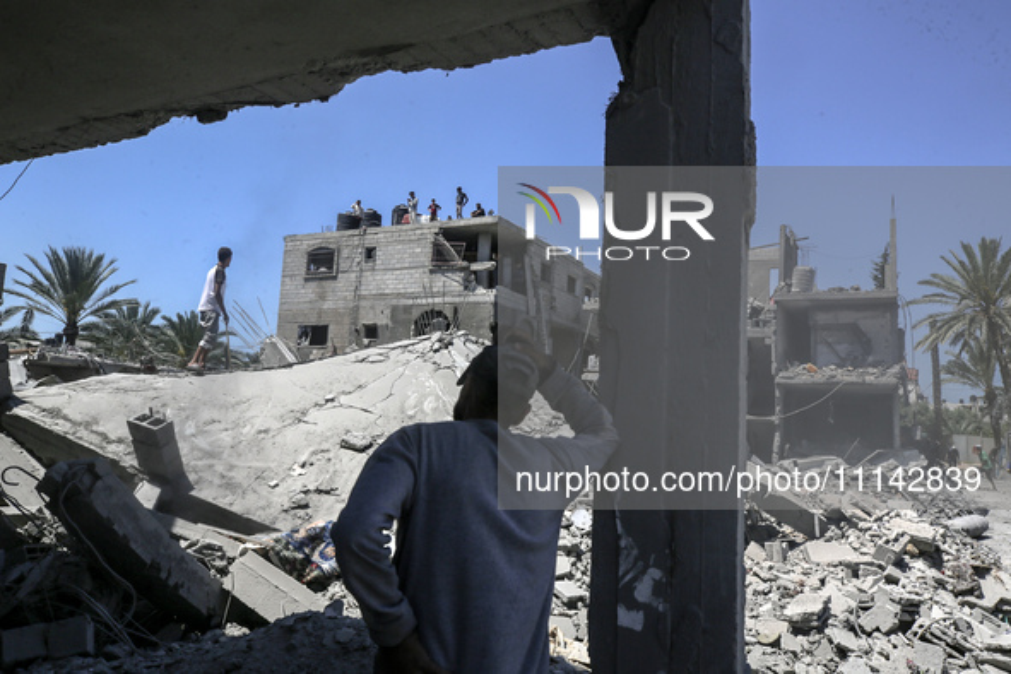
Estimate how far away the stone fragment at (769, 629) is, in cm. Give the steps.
Edges: (754, 627), (788, 627)
Actual span ≈ 27.6 cm
Apparent span = 788 − 754 = 34 px
Focal length ≈ 650 px
Depth = focal length × actual span / apparent span = 650 × 27.6 / 34 = 527.6 cm
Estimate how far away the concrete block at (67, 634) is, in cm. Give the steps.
Edges: (46, 636), (94, 636)
Actual span ≈ 25.9 cm
Apparent span = 94 − 46 = 48 px
Depth = focal length × actual span / apparent span = 650 × 25.9 / 48 = 350.7 cm
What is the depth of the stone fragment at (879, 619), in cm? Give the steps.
Edges: (858, 619), (899, 619)
Actual span ≈ 33.4 cm
Apparent span = 899 − 858 = 41 px
Depth = focal length × actual span / apparent span = 650 × 33.4 / 41 = 529.5 cm
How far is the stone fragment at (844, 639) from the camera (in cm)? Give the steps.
Edges: (825, 629), (866, 651)
Actual span ≈ 36.2 cm
Apparent span = √((866 − 825)² + (651 − 629)²) = 47 px
Depth = focal length × actual span / apparent span = 650 × 36.2 / 47 = 500.6 cm
